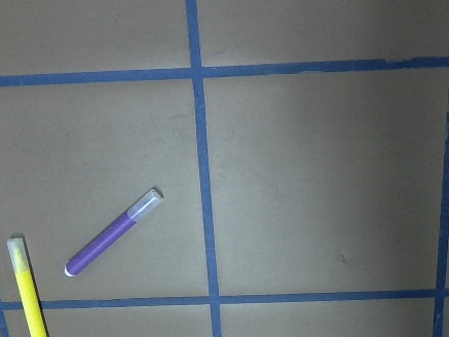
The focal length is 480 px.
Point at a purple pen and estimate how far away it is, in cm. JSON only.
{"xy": [127, 219], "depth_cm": 48.9}
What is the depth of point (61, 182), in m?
0.484
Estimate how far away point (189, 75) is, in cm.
45.0
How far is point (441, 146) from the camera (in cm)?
46.1
